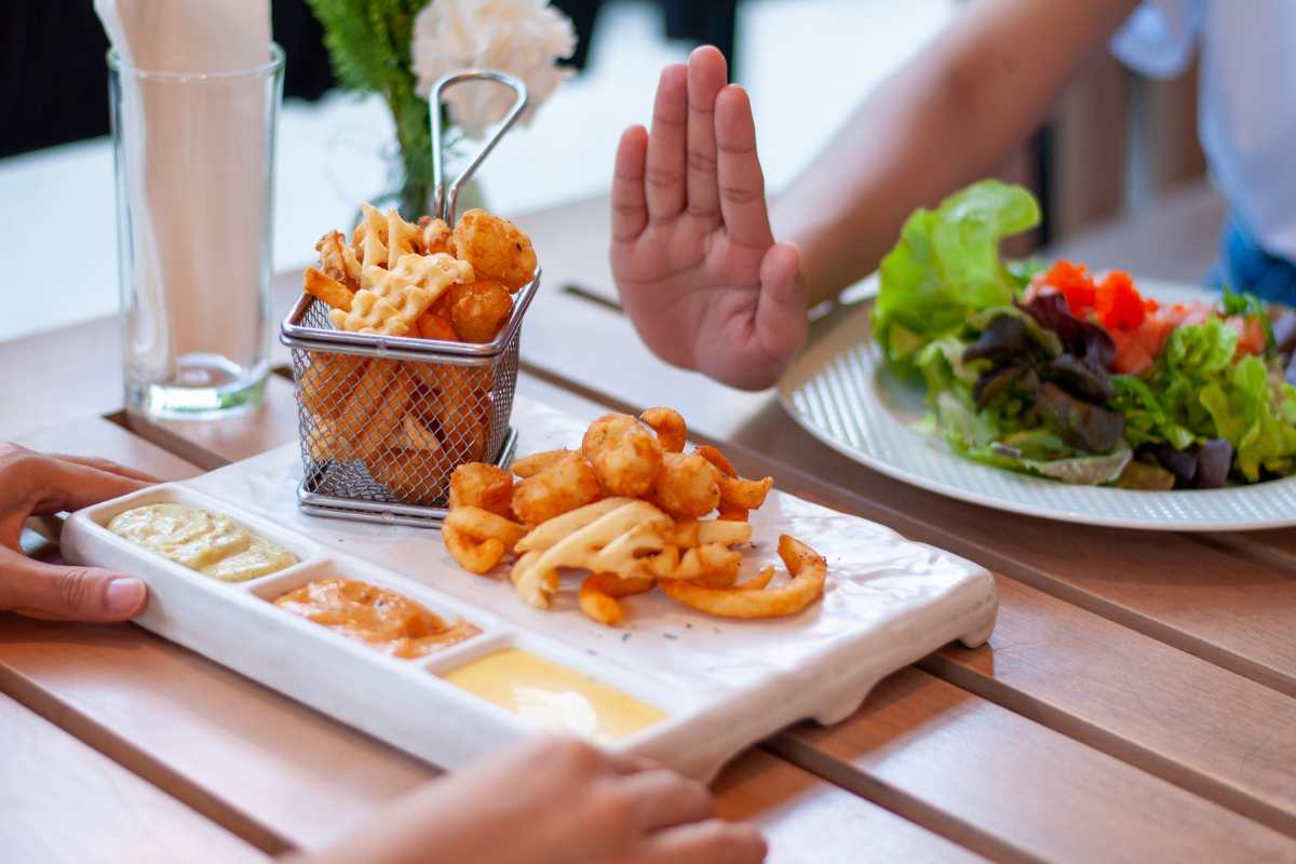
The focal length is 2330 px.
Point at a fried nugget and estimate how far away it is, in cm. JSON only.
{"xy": [556, 489], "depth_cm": 96.1}
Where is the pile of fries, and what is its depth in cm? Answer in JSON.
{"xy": [626, 525], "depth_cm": 94.7}
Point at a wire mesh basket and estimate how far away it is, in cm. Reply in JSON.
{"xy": [404, 385], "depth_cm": 101.1}
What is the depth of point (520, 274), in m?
1.030
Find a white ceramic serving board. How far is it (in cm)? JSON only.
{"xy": [633, 656], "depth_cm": 91.5}
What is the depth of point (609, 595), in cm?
95.5
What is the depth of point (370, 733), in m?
0.900
